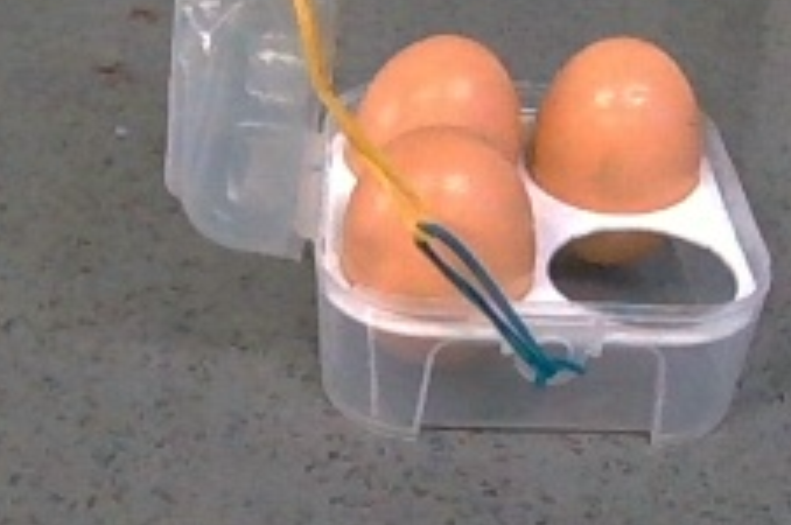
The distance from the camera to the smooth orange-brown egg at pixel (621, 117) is 32.3 cm.
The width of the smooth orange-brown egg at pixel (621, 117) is 3.8 cm.
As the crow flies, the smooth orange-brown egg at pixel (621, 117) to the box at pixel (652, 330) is 5.8 cm.
